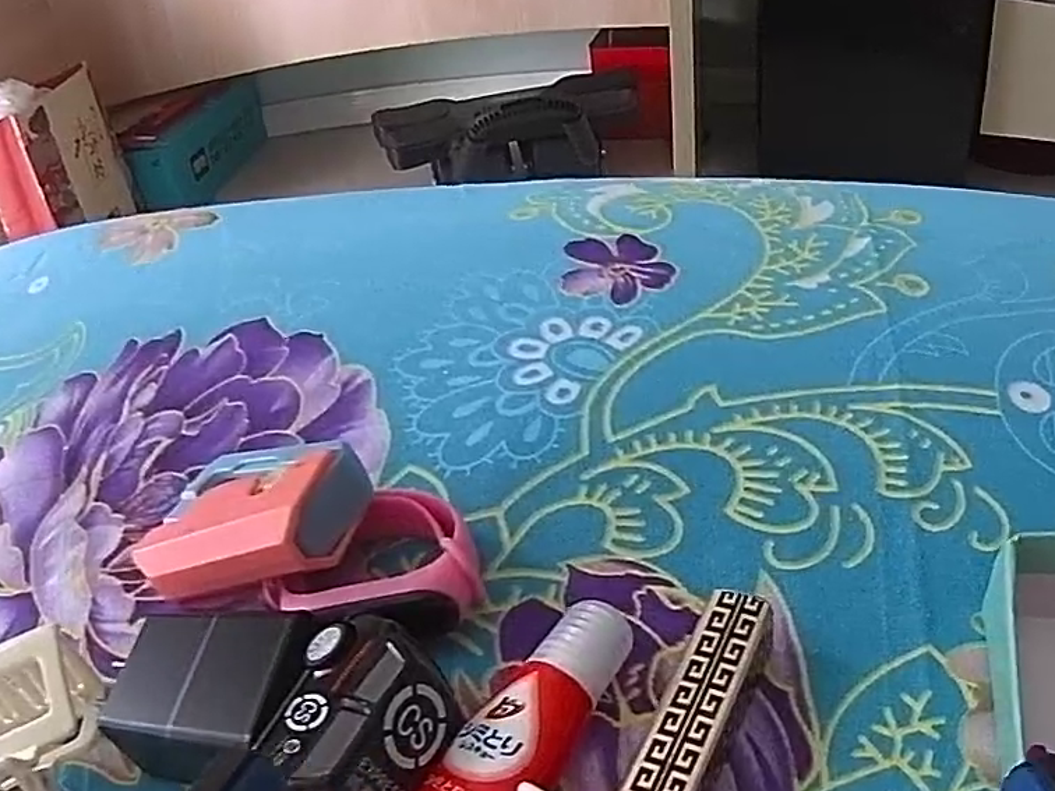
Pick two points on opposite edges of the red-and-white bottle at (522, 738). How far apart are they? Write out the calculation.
True span ≈ 2.3 cm
Opposite edges: (484, 706), (562, 772)
Span in pixels = √((562 - 484)² + (772 - 706)²) = 102 px
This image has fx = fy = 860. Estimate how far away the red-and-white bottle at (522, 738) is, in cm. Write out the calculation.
Depth = focal length × true span / span in pixels = 860 × 2.3 / 102 = 19.4 cm
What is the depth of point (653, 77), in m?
1.262
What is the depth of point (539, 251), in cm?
32.7
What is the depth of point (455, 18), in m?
1.214
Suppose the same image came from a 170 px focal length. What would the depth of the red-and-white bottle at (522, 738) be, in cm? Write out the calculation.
Depth = focal length × true span / span in pixels = 170 × 2.3 / 102 = 3.8 cm
